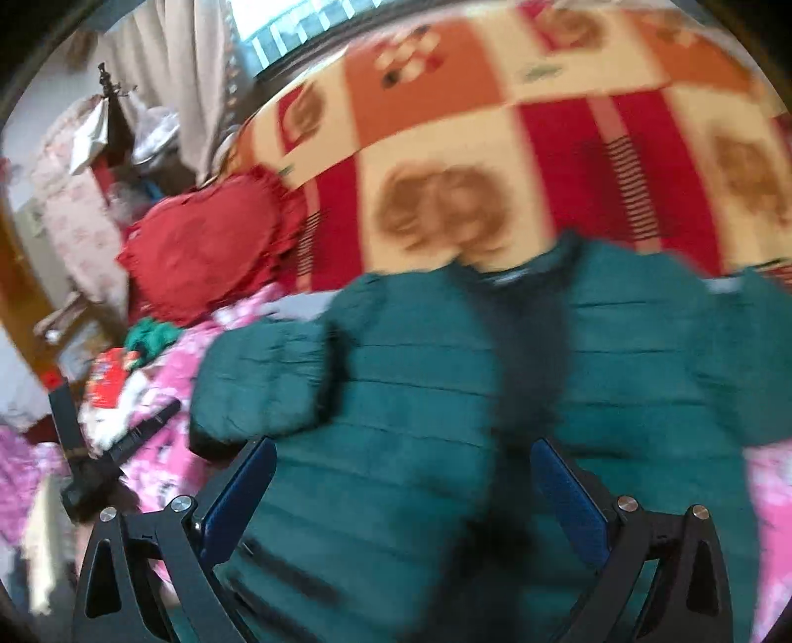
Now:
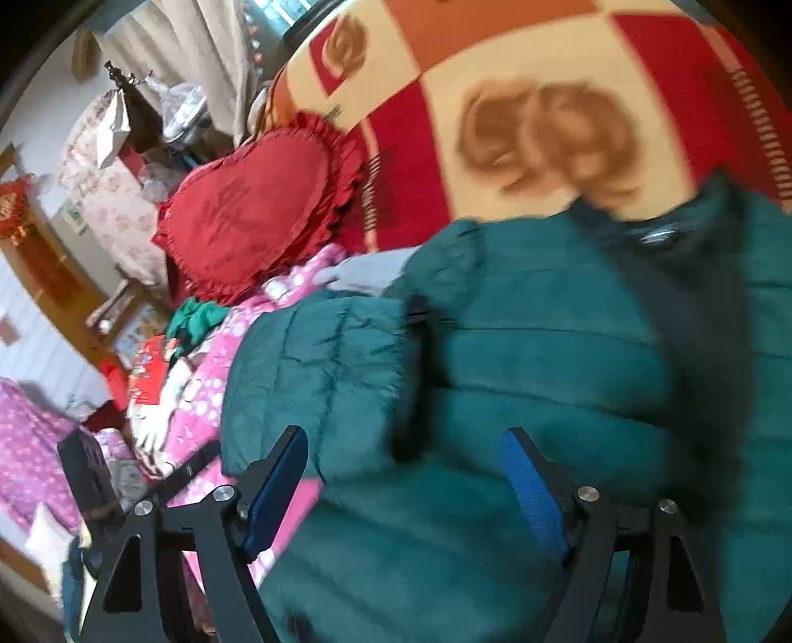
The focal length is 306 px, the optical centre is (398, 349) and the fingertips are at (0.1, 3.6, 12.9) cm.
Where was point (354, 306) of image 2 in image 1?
[292, 328]
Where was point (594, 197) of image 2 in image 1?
[469, 254]
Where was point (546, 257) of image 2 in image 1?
[424, 298]
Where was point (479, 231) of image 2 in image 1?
[380, 281]
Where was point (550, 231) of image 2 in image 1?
[429, 281]
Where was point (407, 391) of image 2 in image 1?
[324, 379]
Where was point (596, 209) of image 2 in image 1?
[465, 265]
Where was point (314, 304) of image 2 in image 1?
[262, 325]
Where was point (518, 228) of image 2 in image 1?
[407, 279]
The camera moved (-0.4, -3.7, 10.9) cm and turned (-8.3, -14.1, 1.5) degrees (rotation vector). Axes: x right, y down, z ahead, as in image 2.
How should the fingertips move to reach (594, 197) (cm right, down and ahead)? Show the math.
Match in image 1: (469, 254)
Lens distortion: too large to triangulate
Depth ≈ 21.6 cm
Right of the camera ≈ 18.4 cm
Down from the camera ≈ -14.3 cm
Offset = (right, down, depth) - fingertips = (18.4, -14.3, 21.6) - (0.1, 3.6, 12.9) = (18.3, -17.9, 8.7) cm
Between the fingers? no
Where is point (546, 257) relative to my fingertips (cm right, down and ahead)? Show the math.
Match in image 1: (424, 298)
Lens distortion: too large to triangulate
Depth ≈ 20.4 cm
Right of the camera ≈ 11.2 cm
Down from the camera ≈ -7.0 cm
Offset = (right, down, depth) - fingertips = (11.2, -7.0, 20.4) - (0.1, 3.6, 12.9) = (11.1, -10.6, 7.5) cm
Between the fingers? no
